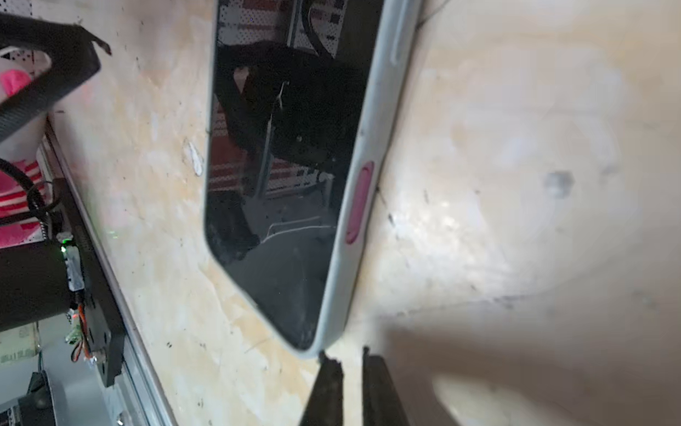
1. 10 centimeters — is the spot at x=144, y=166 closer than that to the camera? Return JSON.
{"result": false}
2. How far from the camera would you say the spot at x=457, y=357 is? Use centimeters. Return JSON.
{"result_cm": 8.7}
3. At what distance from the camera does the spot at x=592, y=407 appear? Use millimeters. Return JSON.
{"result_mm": 68}
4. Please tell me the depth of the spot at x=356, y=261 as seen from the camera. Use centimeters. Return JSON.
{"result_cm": 10.2}
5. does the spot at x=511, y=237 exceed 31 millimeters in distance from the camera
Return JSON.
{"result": true}
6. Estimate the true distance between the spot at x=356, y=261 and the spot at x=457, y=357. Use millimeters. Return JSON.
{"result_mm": 33}
